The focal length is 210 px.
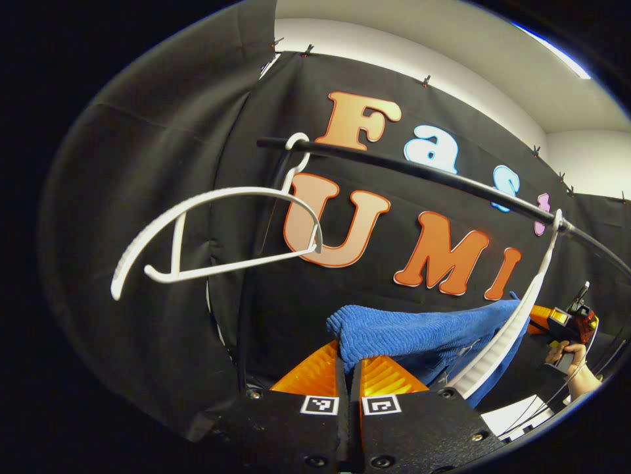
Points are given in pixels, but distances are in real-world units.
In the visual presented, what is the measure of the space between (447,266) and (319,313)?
20.23 inches

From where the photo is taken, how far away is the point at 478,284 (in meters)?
0.65

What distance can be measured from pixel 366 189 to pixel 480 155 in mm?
548

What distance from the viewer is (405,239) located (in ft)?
2.15

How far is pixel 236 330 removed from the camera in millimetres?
779

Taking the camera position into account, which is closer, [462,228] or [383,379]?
[383,379]

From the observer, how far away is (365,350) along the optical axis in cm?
10.7

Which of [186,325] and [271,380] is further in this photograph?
[271,380]

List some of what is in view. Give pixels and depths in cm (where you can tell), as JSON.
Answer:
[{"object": "white plastic hanger", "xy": [509, 329]}, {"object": "black rail", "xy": [430, 172], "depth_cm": 19.3}]

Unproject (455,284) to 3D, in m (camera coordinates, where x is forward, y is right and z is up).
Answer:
(0.658, 0.528, -0.209)

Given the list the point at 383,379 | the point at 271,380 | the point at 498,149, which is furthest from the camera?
the point at 271,380

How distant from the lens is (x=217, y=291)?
0.73m

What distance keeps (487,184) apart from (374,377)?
903 millimetres

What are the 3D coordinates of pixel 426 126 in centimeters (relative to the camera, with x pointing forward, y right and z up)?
(61.1, 40.0, 48.3)

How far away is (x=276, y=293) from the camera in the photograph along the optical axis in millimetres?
731

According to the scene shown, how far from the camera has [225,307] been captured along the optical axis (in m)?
0.76

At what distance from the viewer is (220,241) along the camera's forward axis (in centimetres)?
70.3

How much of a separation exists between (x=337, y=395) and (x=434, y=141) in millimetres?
852
